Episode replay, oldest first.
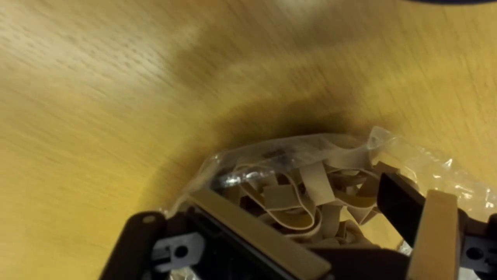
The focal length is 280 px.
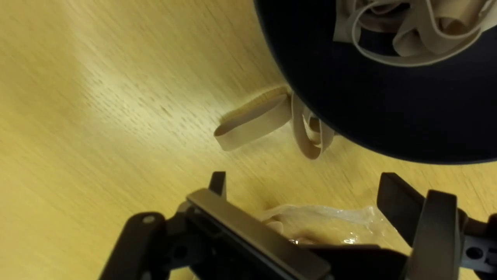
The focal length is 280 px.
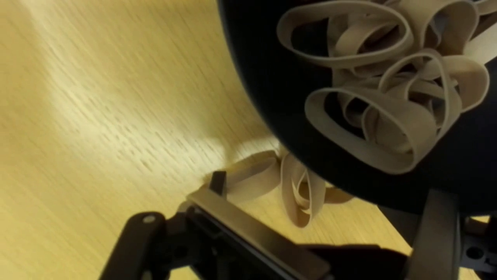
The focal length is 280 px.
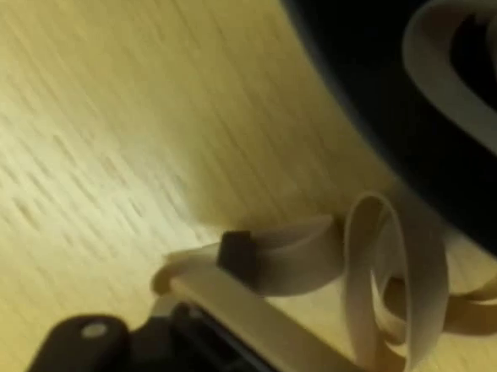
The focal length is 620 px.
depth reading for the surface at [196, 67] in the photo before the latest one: 6.2 in
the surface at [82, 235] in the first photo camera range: 9.8 in
